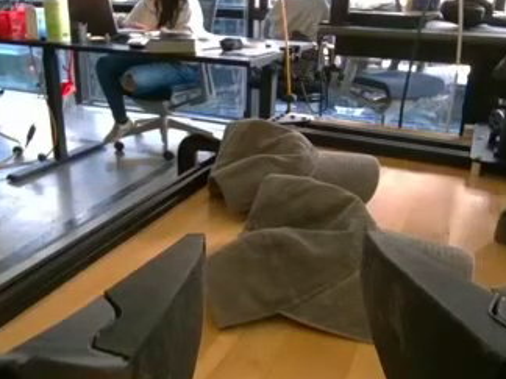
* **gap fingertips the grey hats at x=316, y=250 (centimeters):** 29.1
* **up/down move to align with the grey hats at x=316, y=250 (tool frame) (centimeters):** down 13.8
